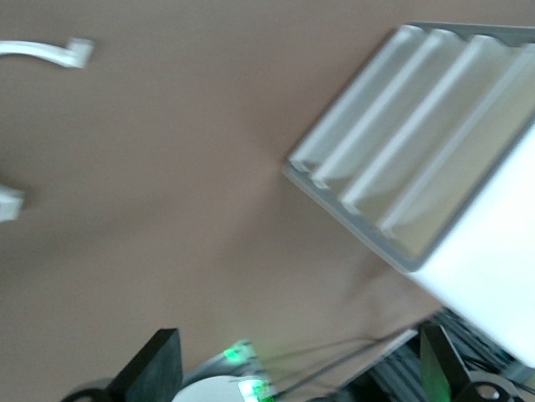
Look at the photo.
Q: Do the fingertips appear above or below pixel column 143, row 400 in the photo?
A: above
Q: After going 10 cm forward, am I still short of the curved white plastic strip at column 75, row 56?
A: yes
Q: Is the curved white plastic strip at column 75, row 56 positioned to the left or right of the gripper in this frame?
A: left
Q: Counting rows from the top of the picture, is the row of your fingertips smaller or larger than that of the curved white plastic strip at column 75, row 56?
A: larger
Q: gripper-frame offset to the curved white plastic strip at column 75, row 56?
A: 24.0 cm to the left, then 16.4 cm up, then 24.7 cm forward
